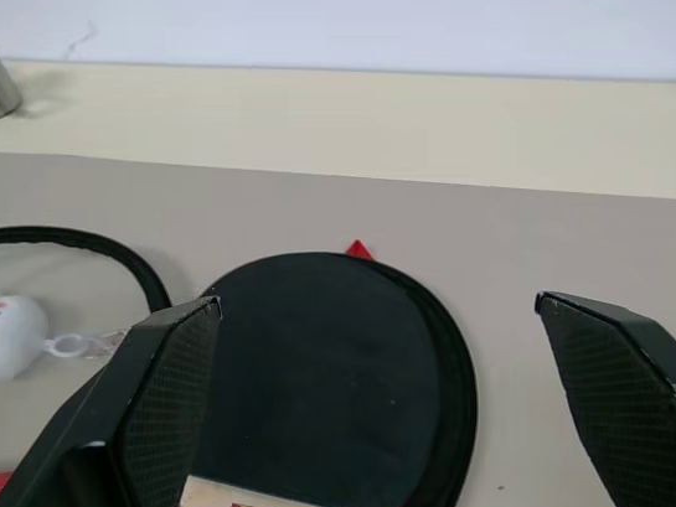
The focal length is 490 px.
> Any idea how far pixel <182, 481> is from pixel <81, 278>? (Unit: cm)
31.1
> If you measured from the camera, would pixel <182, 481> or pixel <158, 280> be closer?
pixel <182, 481>
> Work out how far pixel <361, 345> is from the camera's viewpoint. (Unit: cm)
28.4
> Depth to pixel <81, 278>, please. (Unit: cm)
34.6
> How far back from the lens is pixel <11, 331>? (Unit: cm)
29.0
